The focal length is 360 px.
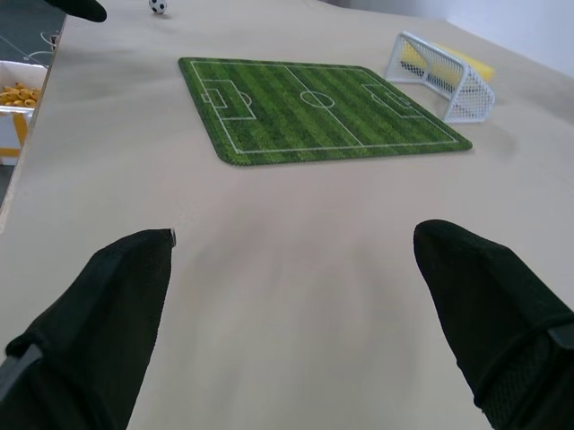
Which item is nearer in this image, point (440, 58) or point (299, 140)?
point (299, 140)

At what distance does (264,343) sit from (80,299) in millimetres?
90

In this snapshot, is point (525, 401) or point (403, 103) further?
point (403, 103)

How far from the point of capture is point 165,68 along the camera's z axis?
336mm

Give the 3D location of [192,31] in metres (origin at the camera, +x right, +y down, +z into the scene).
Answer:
(-0.112, -0.225, 0.436)

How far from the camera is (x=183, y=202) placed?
0.195 m

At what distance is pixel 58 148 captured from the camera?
21.5 cm

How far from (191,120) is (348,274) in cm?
17.2

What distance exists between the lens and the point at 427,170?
27.0 centimetres

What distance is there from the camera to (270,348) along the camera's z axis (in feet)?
0.453

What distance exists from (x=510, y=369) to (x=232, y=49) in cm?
42.2

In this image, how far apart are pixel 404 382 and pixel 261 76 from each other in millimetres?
309

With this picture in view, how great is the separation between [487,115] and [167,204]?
37.0 cm

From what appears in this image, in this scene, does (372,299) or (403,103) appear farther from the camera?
(403,103)

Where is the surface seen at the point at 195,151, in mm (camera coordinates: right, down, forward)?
(-58, -41, 238)

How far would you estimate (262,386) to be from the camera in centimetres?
12.6

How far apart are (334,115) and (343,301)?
202mm

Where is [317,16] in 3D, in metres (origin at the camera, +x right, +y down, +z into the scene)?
(0.063, -0.355, 0.634)

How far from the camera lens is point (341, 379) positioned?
13.3 cm

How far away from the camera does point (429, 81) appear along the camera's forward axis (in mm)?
436

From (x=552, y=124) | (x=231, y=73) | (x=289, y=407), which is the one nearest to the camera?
(x=289, y=407)

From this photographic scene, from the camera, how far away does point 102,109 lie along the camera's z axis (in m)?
0.260

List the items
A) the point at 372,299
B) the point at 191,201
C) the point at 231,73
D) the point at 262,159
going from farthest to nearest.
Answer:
the point at 231,73 → the point at 262,159 → the point at 191,201 → the point at 372,299
